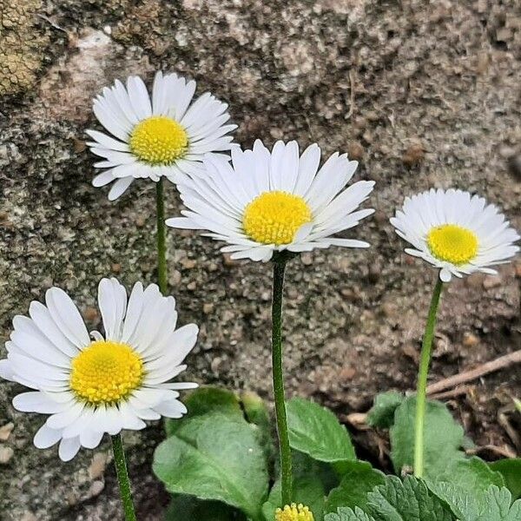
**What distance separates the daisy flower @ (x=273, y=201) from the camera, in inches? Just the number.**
5.8

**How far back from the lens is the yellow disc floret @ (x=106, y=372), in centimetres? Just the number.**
14.2

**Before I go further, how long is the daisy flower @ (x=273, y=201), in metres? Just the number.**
0.024

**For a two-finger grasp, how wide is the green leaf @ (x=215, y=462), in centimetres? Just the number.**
1.5

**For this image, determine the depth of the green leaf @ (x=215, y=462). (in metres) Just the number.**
0.167

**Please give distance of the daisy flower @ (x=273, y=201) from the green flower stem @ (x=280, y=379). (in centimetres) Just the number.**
2.2

